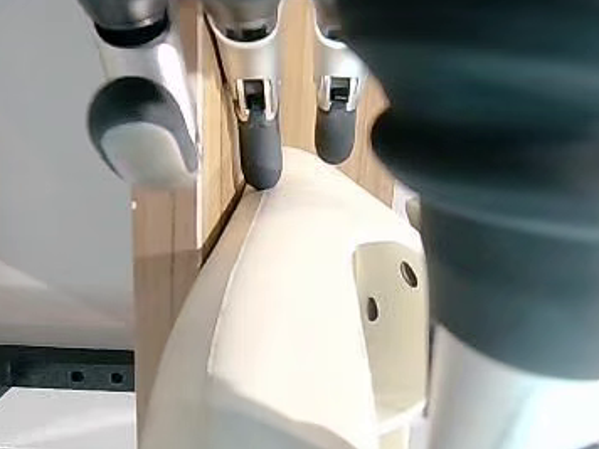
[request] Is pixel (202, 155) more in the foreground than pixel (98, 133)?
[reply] No
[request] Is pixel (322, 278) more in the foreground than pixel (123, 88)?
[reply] No
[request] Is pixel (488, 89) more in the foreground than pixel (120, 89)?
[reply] Yes
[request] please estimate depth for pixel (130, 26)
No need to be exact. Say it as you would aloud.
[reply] Seven centimetres
